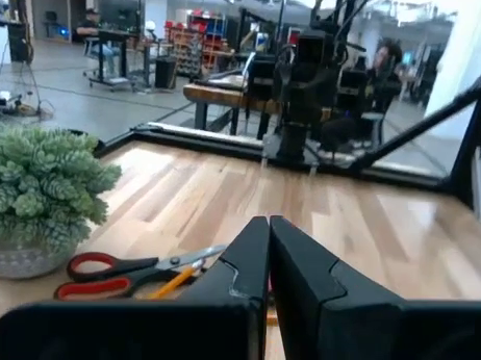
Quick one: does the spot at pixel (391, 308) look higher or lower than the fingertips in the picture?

lower

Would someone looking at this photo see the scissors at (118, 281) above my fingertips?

no

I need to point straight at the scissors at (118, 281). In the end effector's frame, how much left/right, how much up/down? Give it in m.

left by 0.133 m; down by 0.153 m

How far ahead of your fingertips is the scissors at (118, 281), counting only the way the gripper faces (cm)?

about 17.5 cm

